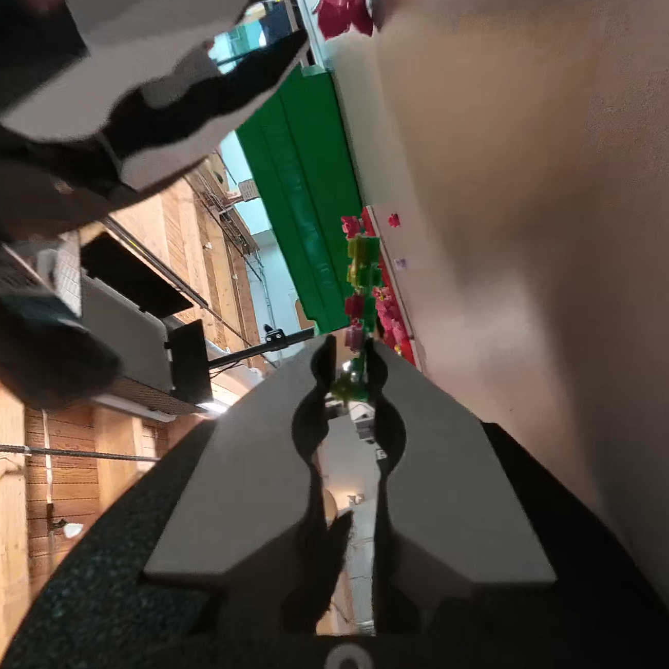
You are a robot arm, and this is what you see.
The bright green box-like block at [301, 210] is less than 800 millimeters from camera, true? Return JSON.
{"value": true}
The pale desk at [599, 370] is less than 100 millimeters from camera, true? Return JSON.
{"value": true}
The surface at [493, 202] is less than 40 millimeters from camera, true? Return JSON.
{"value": false}
